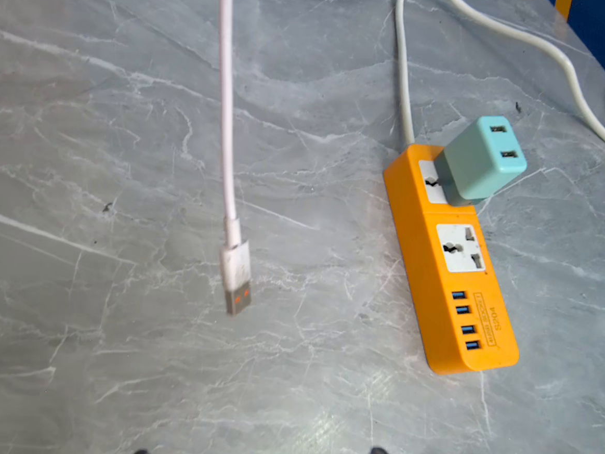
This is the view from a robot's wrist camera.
Prompt: In the real world, how long is the power strip? Roughly is fine. Use a full sentence.
Response: The longest side of the power strip is approximately 16 centimeters.

Prompt: How far back from the lens is the power strip? Roughly is fine. Tell me briefly.
Response: The power strip sits 23 centimeters from the camera.

Prompt: Roughly how far is the teal charger block near column 486, row 159 from the power strip near column 468, row 337 in the actual scene? Roughly is fine. Use a full sentence.
Response: distance from the teal charger block near column 486, row 159 to the power strip near column 468, row 337 is roughly 11 centimeters

